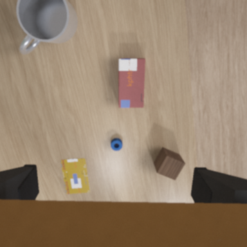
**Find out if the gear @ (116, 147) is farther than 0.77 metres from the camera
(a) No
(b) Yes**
(a) No

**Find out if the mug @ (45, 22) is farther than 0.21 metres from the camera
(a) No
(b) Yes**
(b) Yes

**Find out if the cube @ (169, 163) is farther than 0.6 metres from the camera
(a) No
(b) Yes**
(a) No

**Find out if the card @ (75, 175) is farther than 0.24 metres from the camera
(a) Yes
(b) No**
(a) Yes

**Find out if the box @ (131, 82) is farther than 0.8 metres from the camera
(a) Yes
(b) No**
(b) No

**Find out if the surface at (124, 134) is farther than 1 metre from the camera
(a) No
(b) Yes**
(a) No

